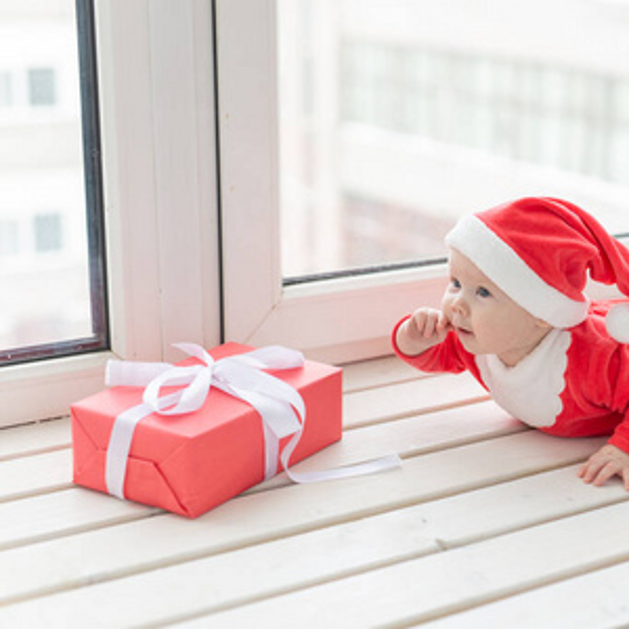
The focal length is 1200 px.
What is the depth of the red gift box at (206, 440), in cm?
114.0
